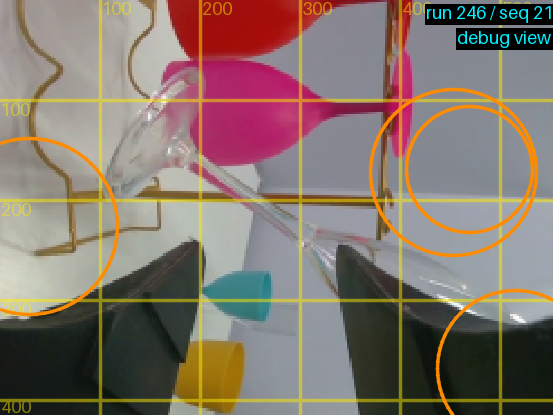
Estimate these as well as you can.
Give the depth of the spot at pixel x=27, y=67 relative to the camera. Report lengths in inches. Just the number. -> 12.3
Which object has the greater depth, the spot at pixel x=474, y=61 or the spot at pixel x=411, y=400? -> spot at pixel x=474, y=61
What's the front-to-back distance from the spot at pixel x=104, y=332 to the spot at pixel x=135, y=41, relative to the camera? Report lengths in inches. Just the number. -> 15.1
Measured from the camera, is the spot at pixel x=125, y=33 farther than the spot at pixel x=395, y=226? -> No
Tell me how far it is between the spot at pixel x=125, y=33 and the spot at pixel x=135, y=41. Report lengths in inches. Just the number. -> 0.6
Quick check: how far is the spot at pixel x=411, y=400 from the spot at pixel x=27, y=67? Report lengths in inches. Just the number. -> 15.7
